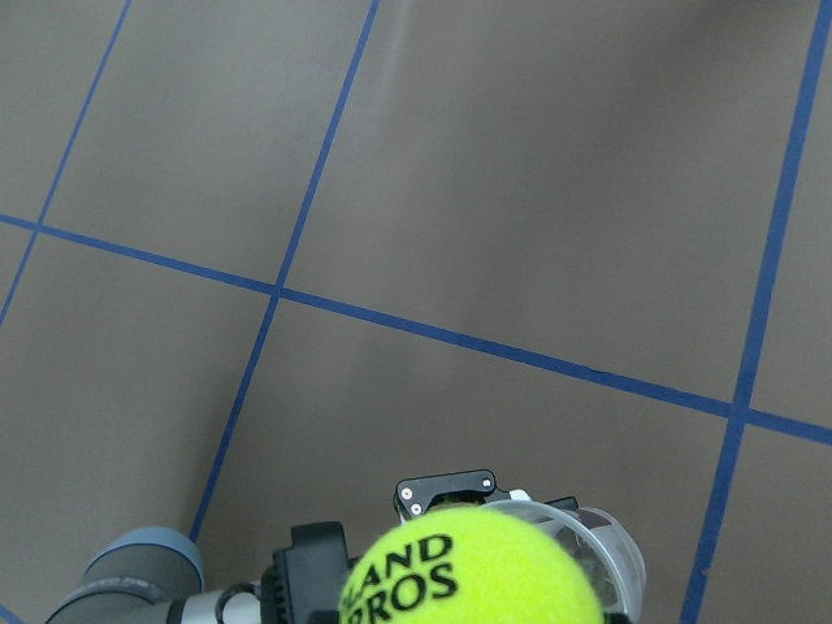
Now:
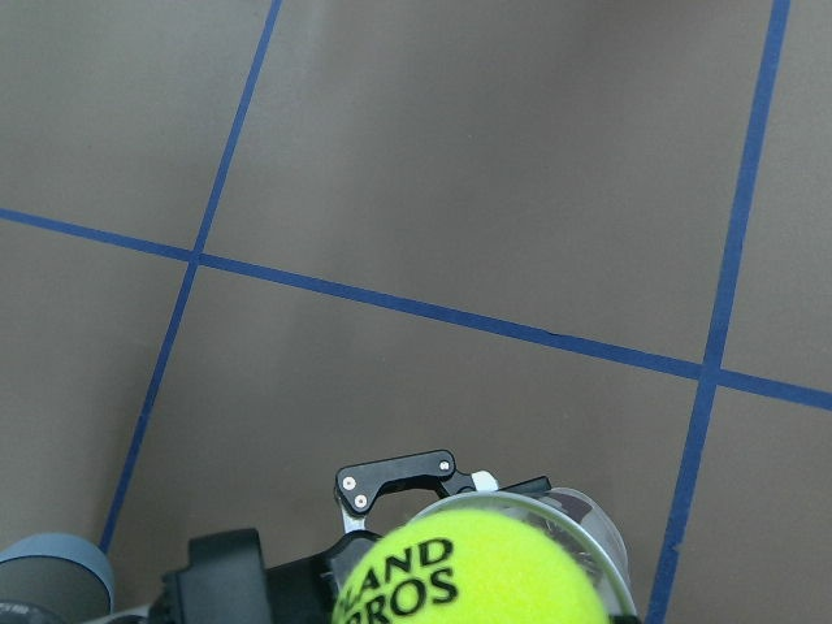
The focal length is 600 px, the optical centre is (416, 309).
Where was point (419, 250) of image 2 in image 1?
[474, 290]
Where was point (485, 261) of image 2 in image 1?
[534, 303]
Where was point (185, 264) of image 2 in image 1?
[268, 297]
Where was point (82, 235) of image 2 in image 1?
[180, 269]
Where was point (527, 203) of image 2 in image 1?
[573, 251]
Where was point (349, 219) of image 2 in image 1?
[412, 260]
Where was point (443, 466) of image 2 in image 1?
[486, 483]
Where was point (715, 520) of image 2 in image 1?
[741, 548]
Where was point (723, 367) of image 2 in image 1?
[752, 406]
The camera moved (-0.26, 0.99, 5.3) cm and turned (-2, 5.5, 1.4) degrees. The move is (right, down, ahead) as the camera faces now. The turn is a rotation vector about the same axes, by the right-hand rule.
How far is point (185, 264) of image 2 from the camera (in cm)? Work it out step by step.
Same point in image 1: (268, 297)
Lens distortion: small
Without the rotation = (268, 297) rotated by (2, -5.5, -1.4) degrees = (204, 280)
Parallax in x = 204 - 185 = 19 px
Pixels from centre = 204 - 416 = -212 px
Depth = (focal length · move right - pixels from centre · move ahead) / parallax = (600 · (-0.26) - (-212) · 5.3) / 19 = (-156 - (-1123.6)) / 19 = 967.6 / 19 = 50.9 cm
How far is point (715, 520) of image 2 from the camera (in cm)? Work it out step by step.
Same point in image 1: (741, 548)
Lens distortion: small
Without the rotation = (741, 548) rotated by (2, -5.5, -1.4) degrees = (672, 507)
Parallax in x = 672 - 715 = -43 px
Pixels from centre = 672 - 416 = 256 px
Depth = (focal length · move right - pixels from centre · move ahead) / parallax = (600 · (-0.26) - 256 · 5.3) / (-43) = (-156 - 1356.8) / (-43) = -1512.8 / (-43) = 35.2 cm
